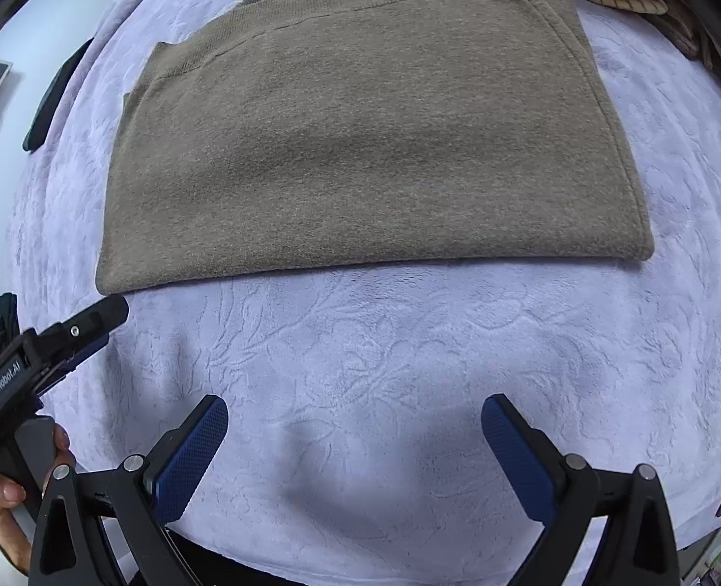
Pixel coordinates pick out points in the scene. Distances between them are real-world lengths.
Going straight from point (248, 174) to point (356, 250) covers 9.4 centimetres.
Going straight from point (127, 396) to point (439, 429) covers 24.4 centimetres.
Going straight from point (402, 191) to point (519, 371) covers 11.1 centimetres.
Checking point (519, 371) against point (402, 191), the farther from the camera turns out to be point (402, 191).
The camera sees point (248, 174) at a depth of 17.9 centimetres.
The z-distance from the camera to point (368, 522) is 13.9 centimetres.
The estimated depth of point (439, 429) from the camera is 13.8 centimetres.
The camera is separated from point (127, 396) by 18.8 centimetres.
